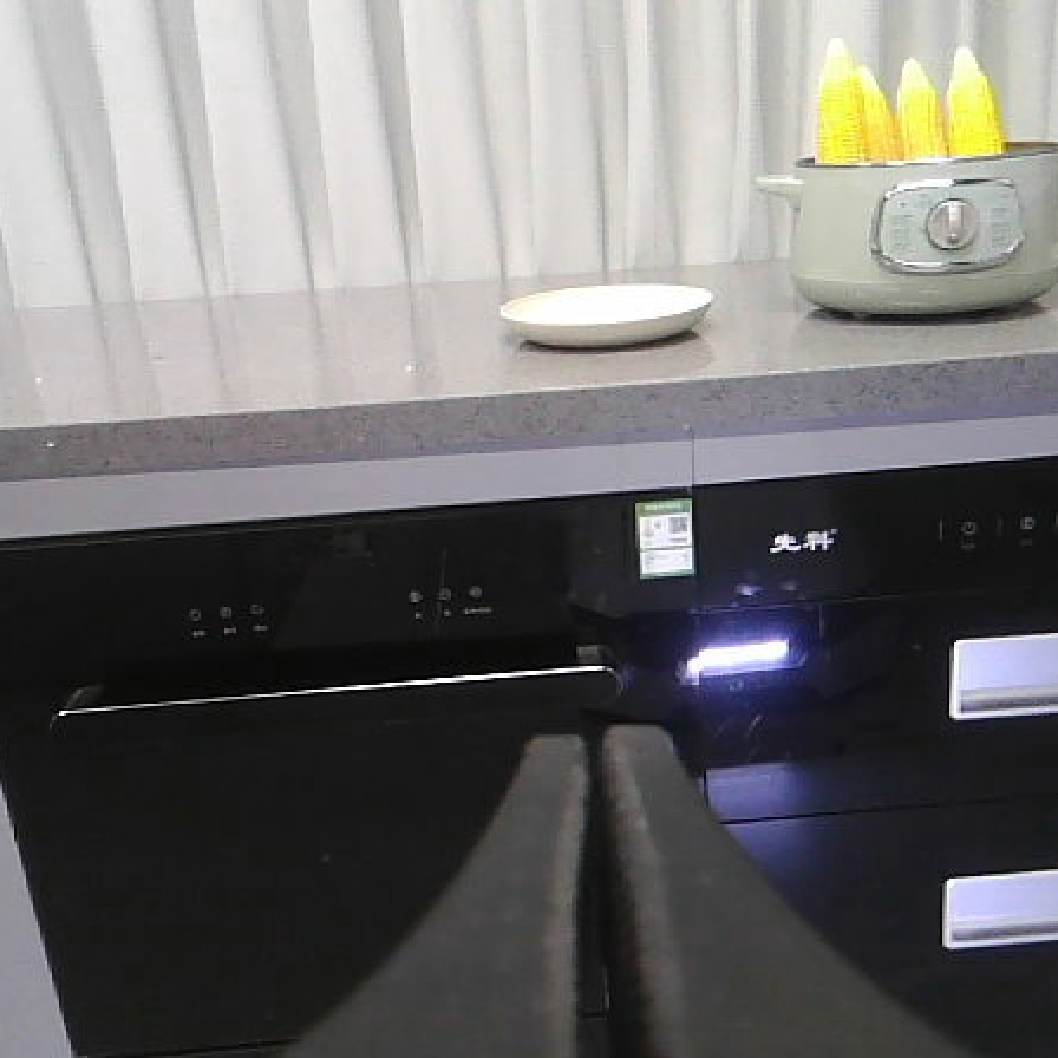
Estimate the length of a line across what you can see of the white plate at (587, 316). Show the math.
Actual size ~ 17.3 cm
Opposite edges: (509, 322), (707, 309)
Size in the image = sqrt((707 - 509)**2 + (322 - 309)**2) = 198 px
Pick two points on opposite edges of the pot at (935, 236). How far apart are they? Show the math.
Actual size ~ 12.5 cm
Opposite edges: (929, 158), (941, 311)
Size in the image = sqrt((941 - 929)**2 + (311 - 158)**2) = 153 px
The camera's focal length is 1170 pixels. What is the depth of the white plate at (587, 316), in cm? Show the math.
Depth = focal length * actual size / size in the image = 1170 * 17.3 / 198 = 102.2 cm
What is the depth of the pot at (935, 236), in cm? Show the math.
Depth = focal length * actual size / size in the image = 1170 * 12.5 / 153 = 95.6 cm
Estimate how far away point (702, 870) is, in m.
0.090
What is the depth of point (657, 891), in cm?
8.7
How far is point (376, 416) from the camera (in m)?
0.890
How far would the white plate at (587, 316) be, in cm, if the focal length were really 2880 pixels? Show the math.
Depth = focal length * actual size / size in the image = 2880 * 17.3 / 198 = 251.6 cm
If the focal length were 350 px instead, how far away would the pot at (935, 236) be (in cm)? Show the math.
Depth = focal length * actual size / size in the image = 350 * 12.5 / 153 = 28.6 cm
